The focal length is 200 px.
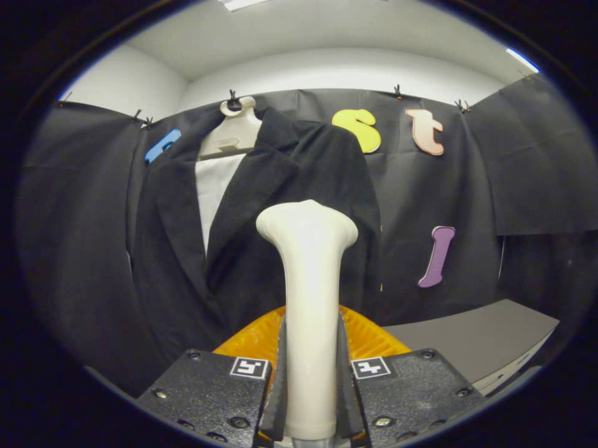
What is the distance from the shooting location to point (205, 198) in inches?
10.37

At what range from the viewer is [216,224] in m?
0.23

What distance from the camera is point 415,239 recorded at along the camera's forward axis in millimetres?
669

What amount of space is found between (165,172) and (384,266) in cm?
73.3

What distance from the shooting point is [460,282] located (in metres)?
0.63

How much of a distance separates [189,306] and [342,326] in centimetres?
22.5

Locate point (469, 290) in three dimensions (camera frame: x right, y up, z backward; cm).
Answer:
(77.2, -35.2, -60.8)

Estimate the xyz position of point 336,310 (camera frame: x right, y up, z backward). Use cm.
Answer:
(2.2, -6.1, -11.1)

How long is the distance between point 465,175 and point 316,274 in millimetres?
904

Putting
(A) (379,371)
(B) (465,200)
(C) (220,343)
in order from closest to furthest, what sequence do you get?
(A) (379,371) < (C) (220,343) < (B) (465,200)

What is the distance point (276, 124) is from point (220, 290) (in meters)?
0.28

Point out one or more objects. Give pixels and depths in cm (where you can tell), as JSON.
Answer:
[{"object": "hanger", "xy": [235, 133]}, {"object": "garment steamer", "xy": [309, 298], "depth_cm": 11.1}, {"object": "dark jacket", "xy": [276, 178], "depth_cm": 24.3}]

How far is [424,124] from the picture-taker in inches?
25.16

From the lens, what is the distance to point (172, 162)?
9.84 inches

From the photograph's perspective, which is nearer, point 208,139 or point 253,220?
point 253,220

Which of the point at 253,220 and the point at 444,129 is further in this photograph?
the point at 444,129

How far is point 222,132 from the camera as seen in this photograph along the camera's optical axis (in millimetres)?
283

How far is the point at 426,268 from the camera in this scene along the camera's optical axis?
669 millimetres
